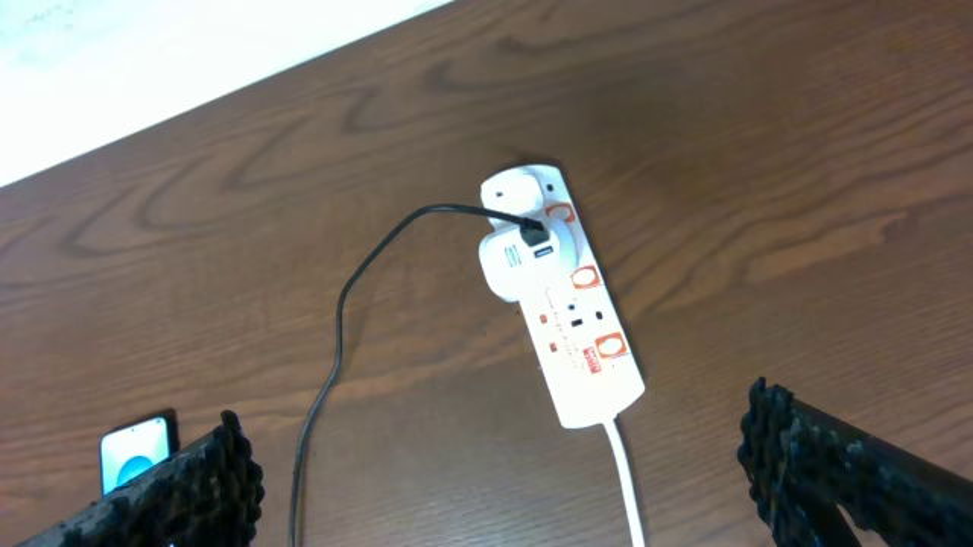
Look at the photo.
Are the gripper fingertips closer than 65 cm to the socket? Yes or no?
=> Yes
